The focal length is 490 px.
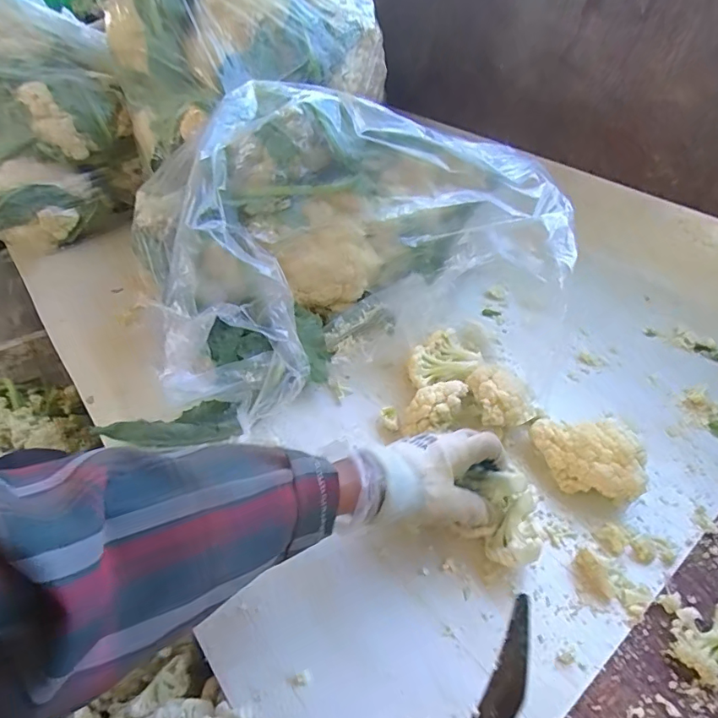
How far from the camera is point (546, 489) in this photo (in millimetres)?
523

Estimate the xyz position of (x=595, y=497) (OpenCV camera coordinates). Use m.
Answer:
(0.242, 0.141, 0.503)

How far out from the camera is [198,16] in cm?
75.6

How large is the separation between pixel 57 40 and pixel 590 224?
96.3 cm

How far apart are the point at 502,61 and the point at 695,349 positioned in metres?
0.640

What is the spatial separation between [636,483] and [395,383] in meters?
0.311

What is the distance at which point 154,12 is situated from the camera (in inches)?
28.10

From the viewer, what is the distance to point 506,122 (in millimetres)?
963

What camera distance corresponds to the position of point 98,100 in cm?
82.7

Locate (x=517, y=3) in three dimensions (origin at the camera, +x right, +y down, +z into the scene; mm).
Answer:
(284, -638, 884)

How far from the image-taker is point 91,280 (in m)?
0.843

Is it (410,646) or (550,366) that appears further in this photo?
(550,366)

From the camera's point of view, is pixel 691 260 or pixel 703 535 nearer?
pixel 703 535

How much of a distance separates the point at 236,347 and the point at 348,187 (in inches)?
10.00

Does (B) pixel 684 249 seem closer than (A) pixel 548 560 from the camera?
No

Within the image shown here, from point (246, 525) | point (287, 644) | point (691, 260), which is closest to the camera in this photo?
point (246, 525)

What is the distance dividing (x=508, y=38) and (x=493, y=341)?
2.036 ft

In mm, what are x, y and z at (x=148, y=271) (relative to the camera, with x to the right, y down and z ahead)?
(-288, -120, 673)

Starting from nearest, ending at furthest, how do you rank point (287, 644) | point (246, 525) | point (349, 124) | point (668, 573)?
point (246, 525), point (287, 644), point (668, 573), point (349, 124)

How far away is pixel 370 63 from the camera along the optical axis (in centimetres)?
86.0

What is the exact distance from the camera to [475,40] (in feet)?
3.178

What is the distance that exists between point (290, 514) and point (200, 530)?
0.069 m

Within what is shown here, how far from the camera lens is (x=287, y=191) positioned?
621 mm
